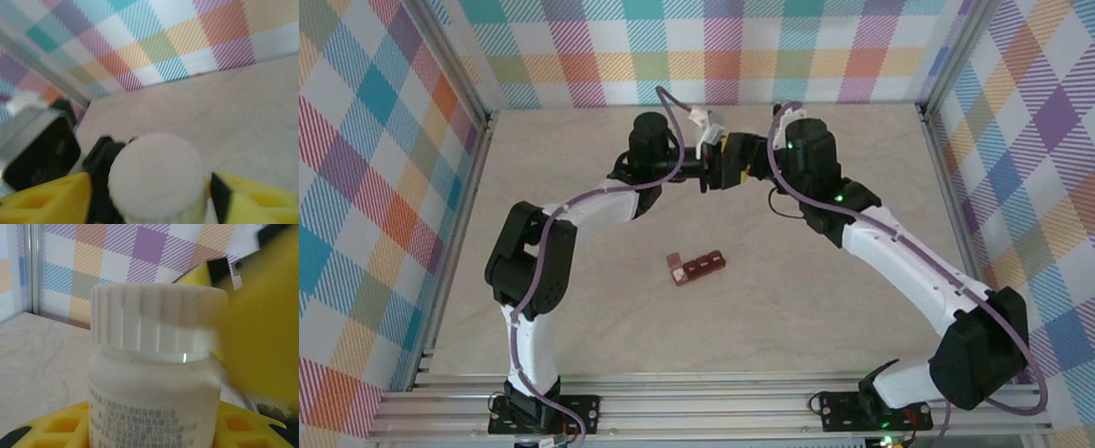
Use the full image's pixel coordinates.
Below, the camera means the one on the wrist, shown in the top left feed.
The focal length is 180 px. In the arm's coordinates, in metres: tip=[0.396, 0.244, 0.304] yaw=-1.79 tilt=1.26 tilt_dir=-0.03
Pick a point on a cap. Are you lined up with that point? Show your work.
Cap: pixel (156, 177)
Going straight down, the gripper lands at: (150, 181)
Gap right in the image ≈ 0.013 m
Gap up in the image ≈ -0.008 m (measured parallel to the ground, though from here the point appears above the landing spot)
Image right, in the arm's axes = (cos(yaw), sin(yaw)) = (cos(-1.79), sin(-1.79)) = (-0.217, -0.976)
Image up, in the arm's axes = (-sin(yaw), cos(yaw)) = (0.976, -0.217)
Move = gap right × image right + gap up × image up = 0.013 × (-0.217, -0.976) + (-0.008) × (0.976, -0.217) = (-0.011, -0.011) m
Goal = tip + move = (0.396, 0.244) + (-0.011, -0.011) = (0.385, 0.233) m
Distance to move = √((-0.011)² + (-0.011)²) = 0.016 m
Lined up (within 0.02 m)? 0.016 < 0.02, so yes
